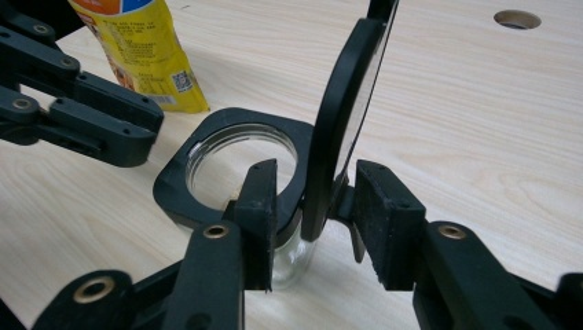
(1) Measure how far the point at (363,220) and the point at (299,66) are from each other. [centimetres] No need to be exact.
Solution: Close to 28 cm.
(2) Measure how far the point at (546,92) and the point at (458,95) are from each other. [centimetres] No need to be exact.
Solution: Close to 8 cm.
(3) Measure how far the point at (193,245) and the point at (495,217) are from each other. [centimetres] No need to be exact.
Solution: Close to 22 cm.
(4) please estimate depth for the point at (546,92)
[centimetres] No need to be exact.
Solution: Maybe 28 cm.
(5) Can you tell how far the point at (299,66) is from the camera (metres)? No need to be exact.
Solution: 0.34 m.
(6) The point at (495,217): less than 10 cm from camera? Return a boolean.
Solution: false
